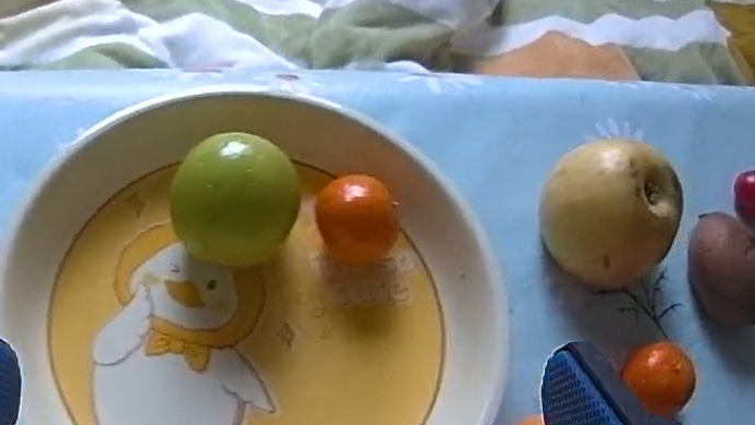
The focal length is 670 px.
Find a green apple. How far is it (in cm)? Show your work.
Position in the image: (235, 199)
Edges: (215, 263), (252, 134)
Size in pixels = √((252 − 215)² + (263 − 134)²) = 134 px
Real size ≈ 5.1 cm
Depth = focal length × real size / size in pixels = 670 × 5.1 / 134 = 25.5 cm
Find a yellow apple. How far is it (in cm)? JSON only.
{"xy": [611, 210], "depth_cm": 26.8}
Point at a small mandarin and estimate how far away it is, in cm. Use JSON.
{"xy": [657, 376], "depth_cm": 24.9}
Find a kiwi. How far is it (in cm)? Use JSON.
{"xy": [733, 267], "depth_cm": 28.1}
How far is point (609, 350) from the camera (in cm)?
28.4
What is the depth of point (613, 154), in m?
0.277
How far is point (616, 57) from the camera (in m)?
0.626
